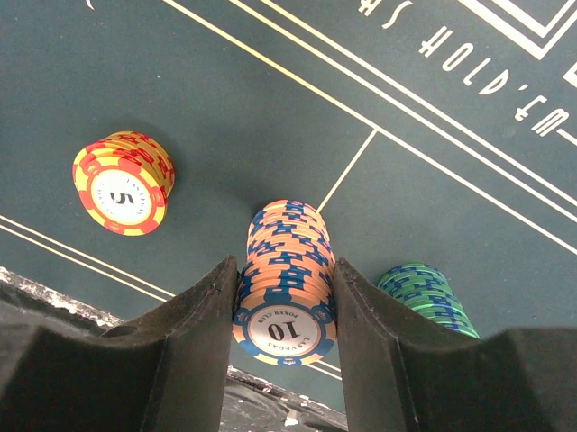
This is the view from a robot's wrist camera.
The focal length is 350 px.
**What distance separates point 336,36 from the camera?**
Point 336,36 sits about 14.2 centimeters away.

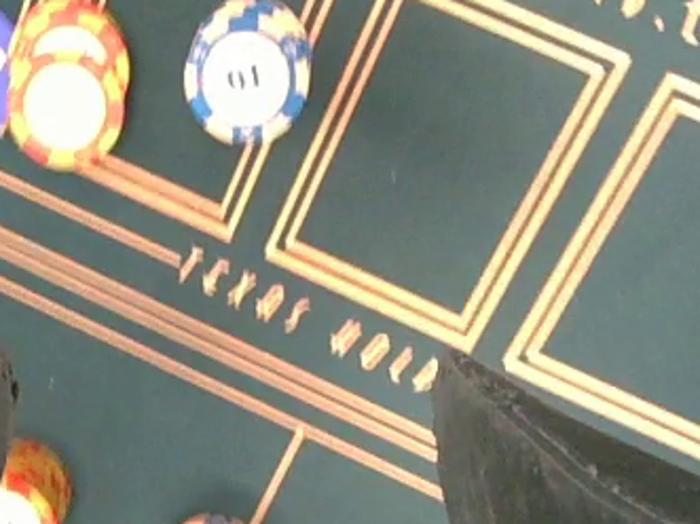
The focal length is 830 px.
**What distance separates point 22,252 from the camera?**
Point 22,252 sits about 30.1 centimeters away.

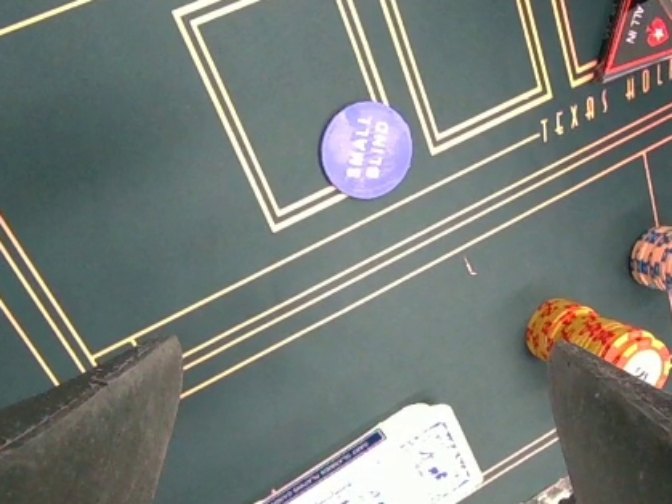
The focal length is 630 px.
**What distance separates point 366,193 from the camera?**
Point 366,193 sits about 31.9 centimeters away.

